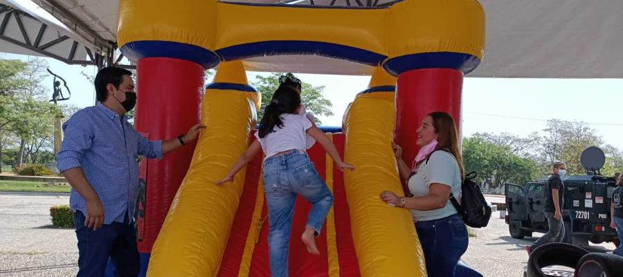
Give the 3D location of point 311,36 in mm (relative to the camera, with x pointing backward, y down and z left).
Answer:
(-3822, -774, 3)

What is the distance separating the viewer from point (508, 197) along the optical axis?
9133 mm

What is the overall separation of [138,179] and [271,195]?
64 centimetres

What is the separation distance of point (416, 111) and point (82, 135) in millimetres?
2302

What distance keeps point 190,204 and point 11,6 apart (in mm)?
5922

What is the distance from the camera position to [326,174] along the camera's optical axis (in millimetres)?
3531

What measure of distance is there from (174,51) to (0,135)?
88.4 feet

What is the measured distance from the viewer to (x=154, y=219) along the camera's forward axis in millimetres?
3389

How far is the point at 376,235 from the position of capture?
8.30 ft

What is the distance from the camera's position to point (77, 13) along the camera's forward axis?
6.08m

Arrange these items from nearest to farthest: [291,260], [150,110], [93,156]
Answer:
[93,156] < [291,260] < [150,110]

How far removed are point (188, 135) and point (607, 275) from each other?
309 centimetres

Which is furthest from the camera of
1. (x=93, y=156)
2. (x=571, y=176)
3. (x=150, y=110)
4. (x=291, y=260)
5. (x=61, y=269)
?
(x=571, y=176)

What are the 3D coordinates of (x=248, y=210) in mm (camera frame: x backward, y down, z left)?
(-3174, 455, 394)

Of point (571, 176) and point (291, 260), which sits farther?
point (571, 176)

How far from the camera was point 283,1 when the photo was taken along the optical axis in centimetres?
688

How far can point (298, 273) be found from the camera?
8.77ft

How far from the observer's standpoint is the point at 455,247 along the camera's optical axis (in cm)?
234

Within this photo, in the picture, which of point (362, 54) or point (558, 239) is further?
point (558, 239)

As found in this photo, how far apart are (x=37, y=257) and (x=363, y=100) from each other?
4746 mm

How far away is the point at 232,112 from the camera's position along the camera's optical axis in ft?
10.9

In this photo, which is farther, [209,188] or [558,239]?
[558,239]

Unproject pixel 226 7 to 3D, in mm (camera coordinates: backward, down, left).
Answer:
(-3809, -991, 646)
